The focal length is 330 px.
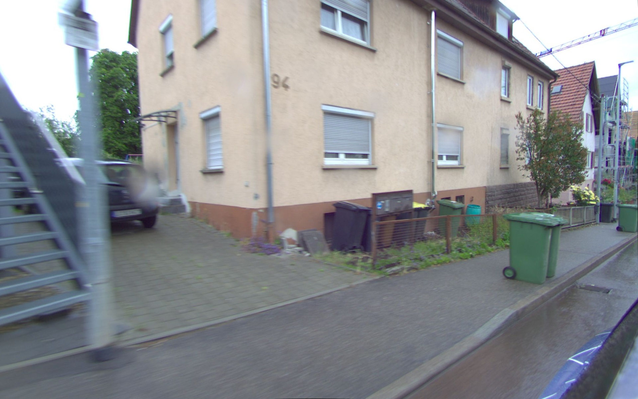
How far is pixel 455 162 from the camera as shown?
11.5m

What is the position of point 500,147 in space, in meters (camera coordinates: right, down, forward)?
(7.71, -1.91, 13.68)

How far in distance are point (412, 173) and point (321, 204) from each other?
3.68 meters

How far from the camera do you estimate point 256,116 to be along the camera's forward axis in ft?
20.1

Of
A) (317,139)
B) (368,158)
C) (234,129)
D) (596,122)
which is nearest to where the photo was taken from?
(234,129)

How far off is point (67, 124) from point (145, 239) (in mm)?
32388

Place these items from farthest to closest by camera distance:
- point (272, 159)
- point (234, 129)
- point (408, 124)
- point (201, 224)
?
point (408, 124)
point (201, 224)
point (234, 129)
point (272, 159)

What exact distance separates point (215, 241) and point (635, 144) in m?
47.7

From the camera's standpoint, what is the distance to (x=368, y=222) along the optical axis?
24.5 ft

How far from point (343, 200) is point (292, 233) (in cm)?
141

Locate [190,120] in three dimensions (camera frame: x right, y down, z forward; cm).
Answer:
(-318, -185, 845)

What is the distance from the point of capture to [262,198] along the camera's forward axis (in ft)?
20.6

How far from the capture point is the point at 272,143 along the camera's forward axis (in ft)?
20.7

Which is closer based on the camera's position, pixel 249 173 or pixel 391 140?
pixel 249 173

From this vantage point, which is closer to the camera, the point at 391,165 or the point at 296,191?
the point at 296,191

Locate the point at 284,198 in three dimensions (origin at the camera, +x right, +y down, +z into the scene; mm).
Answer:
(-607, 49, 6614)

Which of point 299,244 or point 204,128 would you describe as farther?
point 204,128

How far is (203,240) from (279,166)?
2.06 m

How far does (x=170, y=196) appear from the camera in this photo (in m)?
9.78

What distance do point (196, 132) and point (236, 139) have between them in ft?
6.95

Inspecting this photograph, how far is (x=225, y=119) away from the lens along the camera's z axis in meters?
6.95

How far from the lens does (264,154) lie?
6.29 m

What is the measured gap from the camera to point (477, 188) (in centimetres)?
1243
